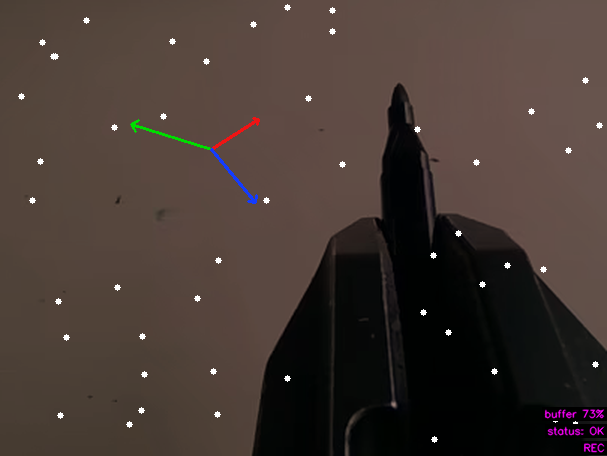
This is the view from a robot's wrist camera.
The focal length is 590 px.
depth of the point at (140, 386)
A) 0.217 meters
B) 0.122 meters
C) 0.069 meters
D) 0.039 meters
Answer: B)
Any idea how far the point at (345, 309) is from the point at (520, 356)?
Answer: 0.019 meters.
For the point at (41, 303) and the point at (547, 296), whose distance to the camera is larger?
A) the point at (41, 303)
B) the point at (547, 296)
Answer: A)
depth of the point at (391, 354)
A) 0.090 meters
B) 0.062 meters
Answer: B)
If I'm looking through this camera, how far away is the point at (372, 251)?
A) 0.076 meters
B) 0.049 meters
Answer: A)
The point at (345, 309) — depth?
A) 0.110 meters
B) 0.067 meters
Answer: B)
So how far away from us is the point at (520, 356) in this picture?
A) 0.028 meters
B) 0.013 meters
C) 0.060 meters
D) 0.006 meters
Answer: C)
